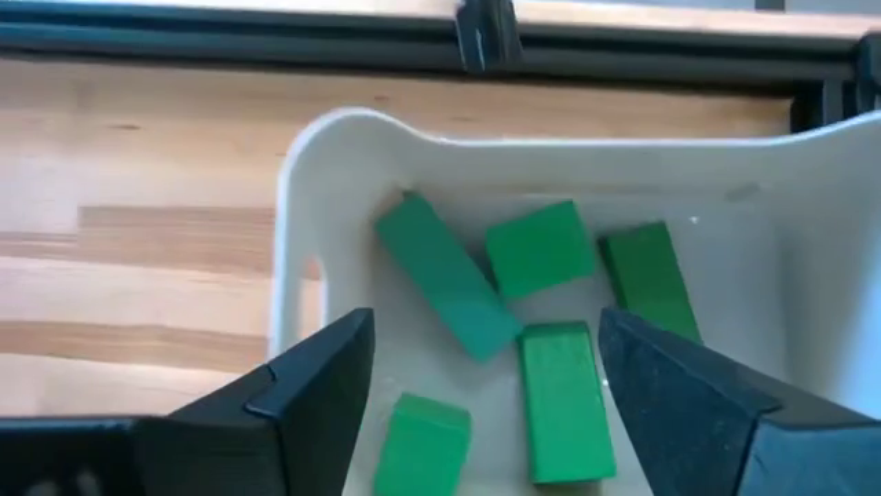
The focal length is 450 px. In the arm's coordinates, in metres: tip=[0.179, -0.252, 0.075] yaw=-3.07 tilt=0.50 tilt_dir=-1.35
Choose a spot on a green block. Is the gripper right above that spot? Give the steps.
Green block: at (570, 440)
Going straight down, the gripper lands at: (488, 319)
Offset right in the picture ≈ 0.031 m
Offset up in the picture ≈ -0.046 m
Picture right, in the arm's axes = (cos(yaw), sin(yaw)) = (cos(-3.07), sin(-3.07)) = (-0.997, -0.072)
Picture up, in the arm's axes = (-sin(yaw), cos(yaw)) = (0.072, -0.997)
Move = offset right * picture right + offset up * picture up = 0.031 * (-0.997, -0.072) + (-0.046) * (0.072, -0.997) = (-0.034, 0.044) m
New position = tip + move = (0.179, -0.252) + (-0.034, 0.044) = (0.145, -0.208) m
Distance to move = sqrt((-0.034)^2 + 0.044^2) = 0.056 m
Lined up (within 0.02 m)? 0.056 >= 0.02, so no
